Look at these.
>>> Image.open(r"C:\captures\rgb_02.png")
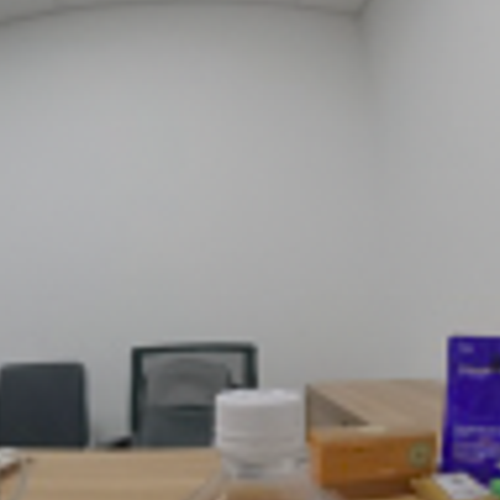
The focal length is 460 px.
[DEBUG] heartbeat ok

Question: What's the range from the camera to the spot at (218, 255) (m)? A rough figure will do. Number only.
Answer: 1.9

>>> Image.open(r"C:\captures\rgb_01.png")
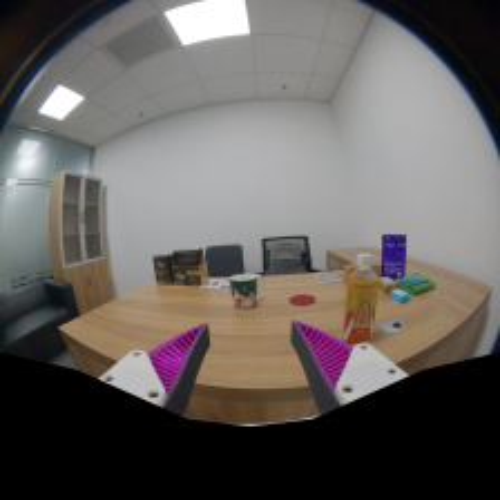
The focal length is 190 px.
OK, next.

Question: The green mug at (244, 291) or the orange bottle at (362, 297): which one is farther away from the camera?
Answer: green mug

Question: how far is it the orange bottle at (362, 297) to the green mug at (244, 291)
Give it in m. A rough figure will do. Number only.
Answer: 0.4

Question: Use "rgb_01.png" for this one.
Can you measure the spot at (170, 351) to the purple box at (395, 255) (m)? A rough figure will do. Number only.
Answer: 0.8

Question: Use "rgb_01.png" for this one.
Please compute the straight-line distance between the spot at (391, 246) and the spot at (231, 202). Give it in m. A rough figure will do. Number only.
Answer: 1.6

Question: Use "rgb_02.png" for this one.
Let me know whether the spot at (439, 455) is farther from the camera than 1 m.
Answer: no

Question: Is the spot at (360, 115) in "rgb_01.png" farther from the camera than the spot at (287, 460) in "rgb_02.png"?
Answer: yes

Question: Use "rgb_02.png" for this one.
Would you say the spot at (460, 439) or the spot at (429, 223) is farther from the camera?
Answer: spot at (429, 223)

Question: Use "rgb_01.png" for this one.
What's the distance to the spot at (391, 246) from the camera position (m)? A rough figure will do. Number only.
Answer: 0.6

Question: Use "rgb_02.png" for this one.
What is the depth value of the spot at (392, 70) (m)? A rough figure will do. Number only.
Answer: 1.8

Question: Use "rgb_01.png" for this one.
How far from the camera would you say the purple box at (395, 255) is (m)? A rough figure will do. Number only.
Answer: 0.6

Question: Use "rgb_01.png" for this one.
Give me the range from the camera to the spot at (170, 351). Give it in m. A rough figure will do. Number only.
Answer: 0.1

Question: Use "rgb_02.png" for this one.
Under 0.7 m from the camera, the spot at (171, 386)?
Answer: no

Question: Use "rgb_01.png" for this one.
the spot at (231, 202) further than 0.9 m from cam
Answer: yes

